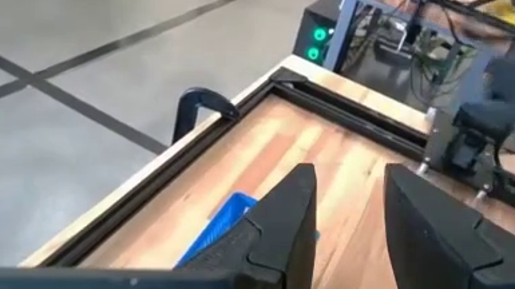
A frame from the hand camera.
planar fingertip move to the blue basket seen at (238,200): left by 10.1 cm / down by 21.9 cm
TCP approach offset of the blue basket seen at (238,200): 34.9 cm
